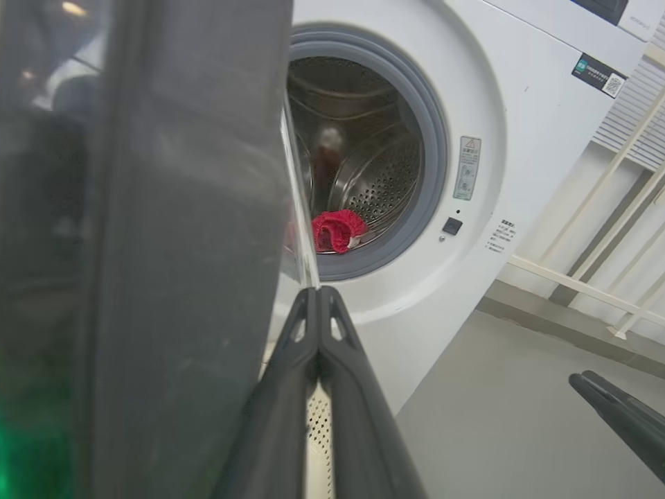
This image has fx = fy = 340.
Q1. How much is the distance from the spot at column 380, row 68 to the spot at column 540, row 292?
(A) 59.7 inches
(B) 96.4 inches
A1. (A)

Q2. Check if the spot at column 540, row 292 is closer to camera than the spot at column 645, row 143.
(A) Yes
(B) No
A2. (B)

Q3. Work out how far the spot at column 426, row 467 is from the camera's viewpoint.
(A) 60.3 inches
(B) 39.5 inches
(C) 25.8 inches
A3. (C)

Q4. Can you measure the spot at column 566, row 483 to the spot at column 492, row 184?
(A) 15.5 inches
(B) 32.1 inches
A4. (B)

